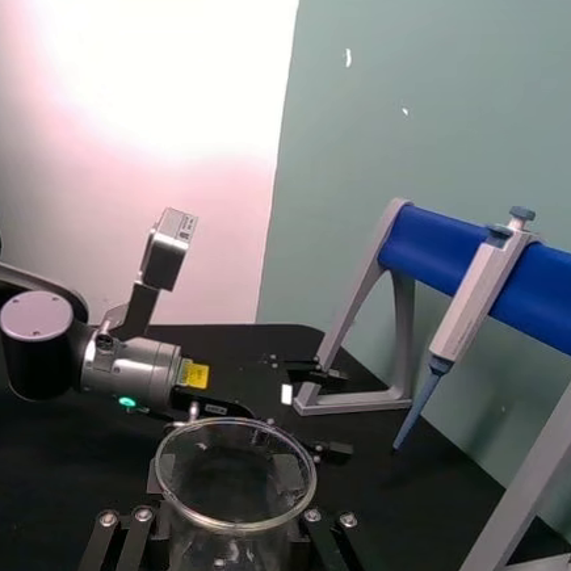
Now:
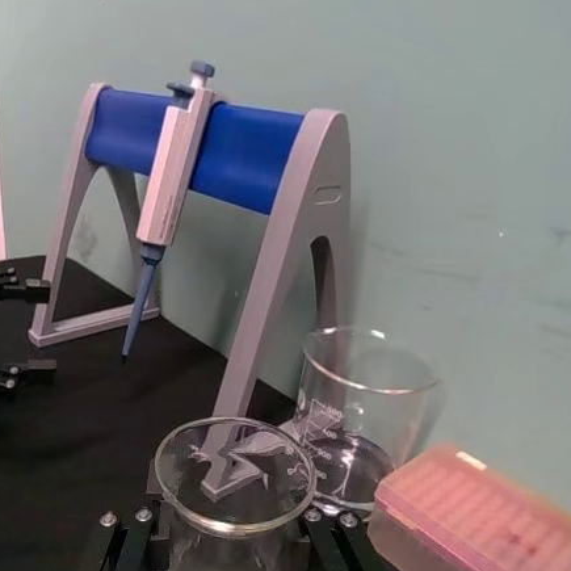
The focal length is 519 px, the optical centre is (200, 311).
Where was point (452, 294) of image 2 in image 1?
out of view
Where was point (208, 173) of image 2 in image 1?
[511, 306]
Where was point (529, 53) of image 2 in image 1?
out of view
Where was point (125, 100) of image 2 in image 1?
[428, 219]
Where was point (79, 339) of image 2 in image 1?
[336, 415]
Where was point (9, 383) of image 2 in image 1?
[316, 459]
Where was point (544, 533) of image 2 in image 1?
out of view
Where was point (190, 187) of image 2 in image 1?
[490, 313]
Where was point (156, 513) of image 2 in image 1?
on the gripper
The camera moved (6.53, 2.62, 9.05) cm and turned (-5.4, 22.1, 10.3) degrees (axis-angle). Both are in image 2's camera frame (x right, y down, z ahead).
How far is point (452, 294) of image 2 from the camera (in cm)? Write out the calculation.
Match in image 1: out of view, so can't triangulate
Estimated depth ≈ 37.2 cm
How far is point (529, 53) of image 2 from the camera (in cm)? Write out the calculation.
Match in image 1: out of view, so can't triangulate
Estimated depth ≈ 30.5 cm
